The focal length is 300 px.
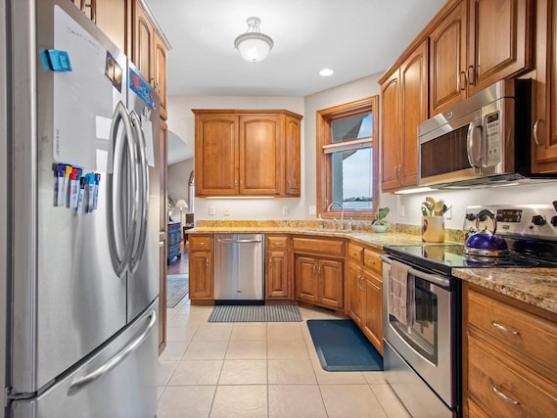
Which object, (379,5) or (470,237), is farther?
(379,5)

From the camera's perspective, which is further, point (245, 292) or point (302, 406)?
point (245, 292)

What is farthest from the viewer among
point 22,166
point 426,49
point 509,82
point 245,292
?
point 245,292

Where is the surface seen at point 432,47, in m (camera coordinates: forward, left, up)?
(2.06, -1.06, 1.11)

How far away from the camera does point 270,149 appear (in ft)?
12.3

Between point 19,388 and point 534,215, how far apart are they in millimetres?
2174

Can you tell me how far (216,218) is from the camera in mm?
4031

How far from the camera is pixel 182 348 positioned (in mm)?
2441

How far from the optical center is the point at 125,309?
1156 mm

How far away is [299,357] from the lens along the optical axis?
89.8 inches

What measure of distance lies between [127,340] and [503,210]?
6.69ft

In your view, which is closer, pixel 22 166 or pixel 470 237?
pixel 22 166

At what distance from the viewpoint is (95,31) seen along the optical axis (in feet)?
3.24

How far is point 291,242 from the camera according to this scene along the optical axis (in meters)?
3.48

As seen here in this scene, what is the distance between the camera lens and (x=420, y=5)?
7.37 ft

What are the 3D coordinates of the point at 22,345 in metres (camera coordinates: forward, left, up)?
(0.74, 0.65, -0.34)

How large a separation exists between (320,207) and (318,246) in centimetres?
80

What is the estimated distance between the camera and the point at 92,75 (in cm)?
95

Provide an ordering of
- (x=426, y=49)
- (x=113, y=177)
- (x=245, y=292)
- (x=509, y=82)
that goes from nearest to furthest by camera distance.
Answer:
(x=113, y=177), (x=509, y=82), (x=426, y=49), (x=245, y=292)

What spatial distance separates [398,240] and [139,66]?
2.25 meters

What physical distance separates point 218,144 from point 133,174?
106 inches

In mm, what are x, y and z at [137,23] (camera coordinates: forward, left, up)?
(1824, 875, 1147)

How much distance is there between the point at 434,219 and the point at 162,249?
6.84 feet
